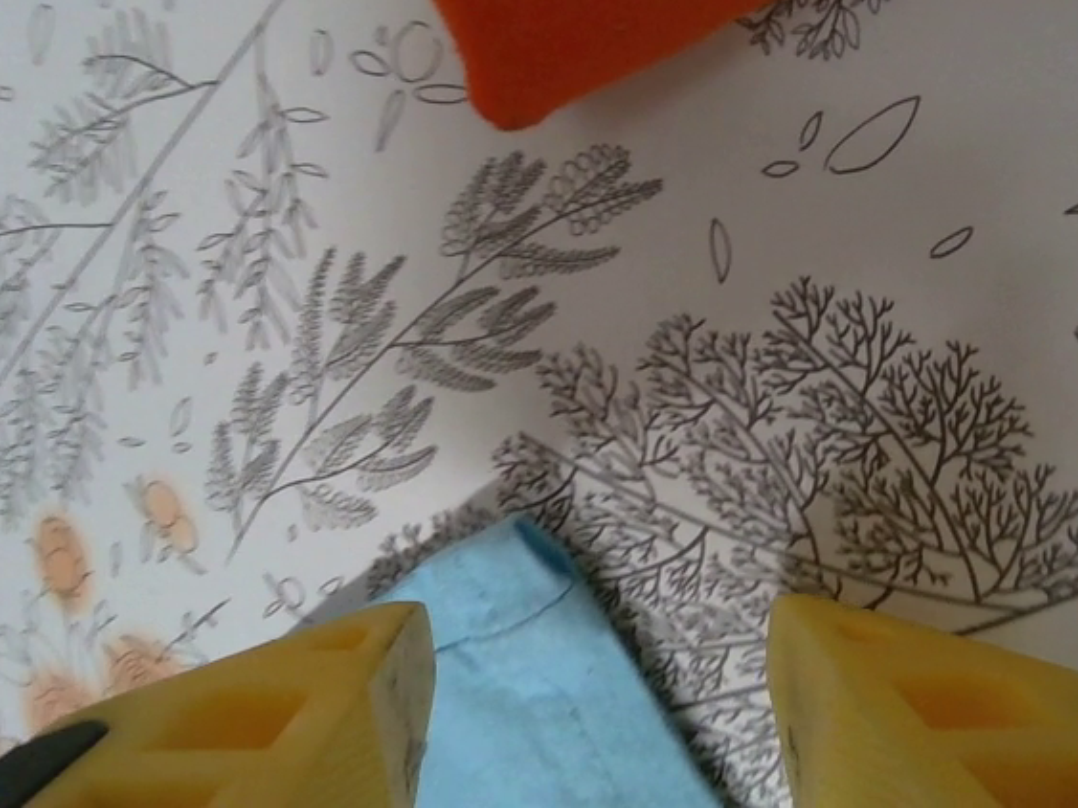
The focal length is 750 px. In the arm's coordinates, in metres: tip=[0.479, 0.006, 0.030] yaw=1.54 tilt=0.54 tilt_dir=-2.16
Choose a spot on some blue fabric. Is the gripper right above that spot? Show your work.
Blue fabric: pixel (550, 720)
Where the gripper would land: (641, 588)
Gap right in the image ≈ -0.014 m
Gap up in the image ≈ -0.024 m
Image right, in the arm's axes = (cos(yaw), sin(yaw)) = (cos(1.54), sin(1.54)) = (0.031, 1.000)
Image up, in the arm's axes = (-sin(yaw), cos(yaw)) = (-1.000, 0.031)
Move = gap right × image right + gap up × image up = -0.014 × (0.031, 1.000) + (-0.024) × (-1.000, 0.031) = (0.024, -0.015) m
New position = tip + move = (0.479, 0.006) + (0.024, -0.015) = (0.503, -0.009) m
Length of the move = √(0.024² + (-0.015)²) = 0.028 m
Lined up (within 0.02 m)? 0.028 ≥ 0.02, so no
